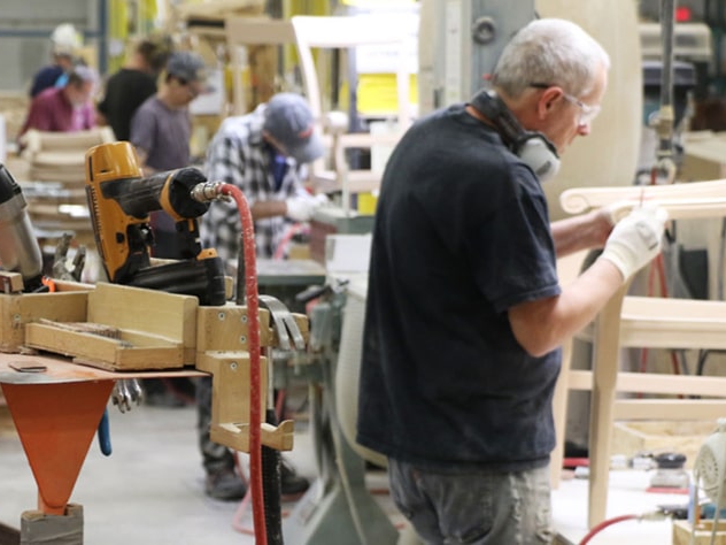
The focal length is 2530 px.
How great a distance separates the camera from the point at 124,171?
13.9 ft

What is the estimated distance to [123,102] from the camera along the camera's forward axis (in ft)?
46.4

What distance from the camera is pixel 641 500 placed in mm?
7346

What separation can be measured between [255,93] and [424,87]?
7.97 m

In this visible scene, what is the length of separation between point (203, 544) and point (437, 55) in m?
2.12

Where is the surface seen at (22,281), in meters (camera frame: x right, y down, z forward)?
(-0.56, 0.01, 4.14)

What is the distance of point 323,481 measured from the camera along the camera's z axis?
7.56m

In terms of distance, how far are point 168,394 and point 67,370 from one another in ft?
30.4

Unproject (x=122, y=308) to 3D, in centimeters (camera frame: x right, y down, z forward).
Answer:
(-38, 6, 400)

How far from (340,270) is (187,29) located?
8.67 metres

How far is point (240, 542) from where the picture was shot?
8.40m

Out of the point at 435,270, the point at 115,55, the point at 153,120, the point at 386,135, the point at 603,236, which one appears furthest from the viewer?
the point at 115,55

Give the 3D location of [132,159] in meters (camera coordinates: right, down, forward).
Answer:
(-0.39, -0.19, 4.27)

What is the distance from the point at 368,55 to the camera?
9.30 meters

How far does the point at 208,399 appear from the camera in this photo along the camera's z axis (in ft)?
30.4

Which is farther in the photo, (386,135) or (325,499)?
(386,135)

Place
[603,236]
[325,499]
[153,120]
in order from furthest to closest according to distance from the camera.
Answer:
[153,120]
[325,499]
[603,236]

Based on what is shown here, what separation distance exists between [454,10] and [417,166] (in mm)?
2164

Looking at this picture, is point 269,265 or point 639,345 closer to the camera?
point 639,345

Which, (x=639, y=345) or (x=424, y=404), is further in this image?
(x=639, y=345)

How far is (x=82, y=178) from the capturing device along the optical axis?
1251cm

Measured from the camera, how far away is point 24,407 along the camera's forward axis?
3.67 metres

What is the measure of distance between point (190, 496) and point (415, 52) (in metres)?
1.92
